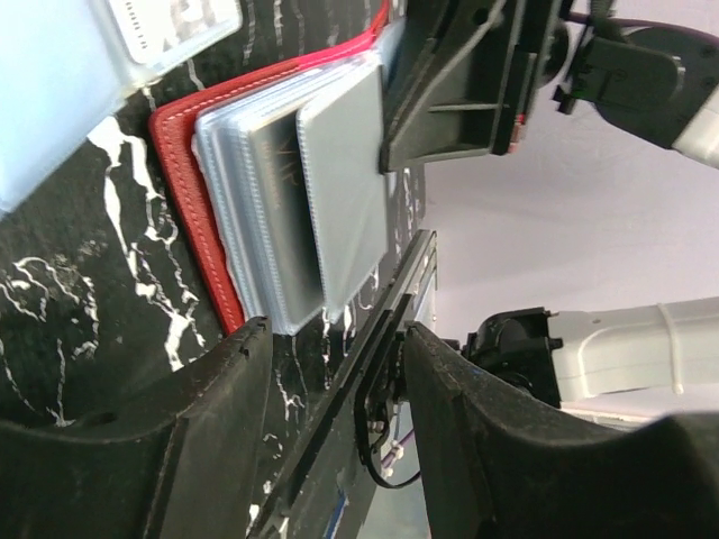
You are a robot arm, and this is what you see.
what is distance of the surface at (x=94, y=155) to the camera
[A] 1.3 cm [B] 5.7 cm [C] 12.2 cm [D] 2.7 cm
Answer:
C
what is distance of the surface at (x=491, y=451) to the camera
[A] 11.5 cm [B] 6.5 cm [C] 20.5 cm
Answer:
B
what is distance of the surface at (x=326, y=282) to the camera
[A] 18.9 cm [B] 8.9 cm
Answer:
A
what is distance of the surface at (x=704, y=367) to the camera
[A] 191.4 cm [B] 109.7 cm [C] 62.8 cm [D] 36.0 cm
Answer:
D
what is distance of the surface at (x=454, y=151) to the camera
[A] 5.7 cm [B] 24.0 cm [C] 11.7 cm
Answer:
B
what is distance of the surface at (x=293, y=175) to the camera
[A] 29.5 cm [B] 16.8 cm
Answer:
B
